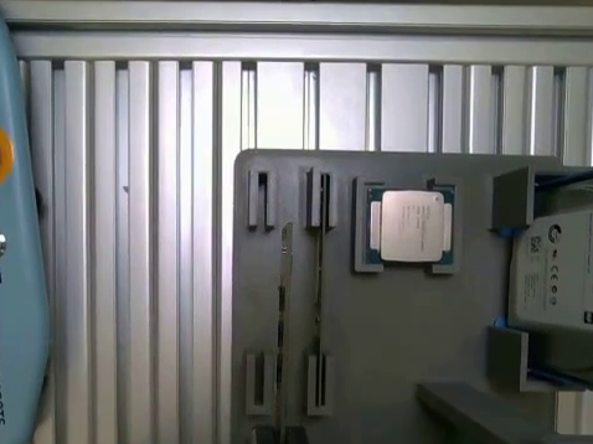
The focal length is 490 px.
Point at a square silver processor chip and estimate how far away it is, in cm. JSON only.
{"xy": [411, 230], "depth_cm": 29.0}
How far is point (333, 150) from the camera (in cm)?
30.2
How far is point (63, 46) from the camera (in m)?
0.305
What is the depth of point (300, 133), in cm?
30.9
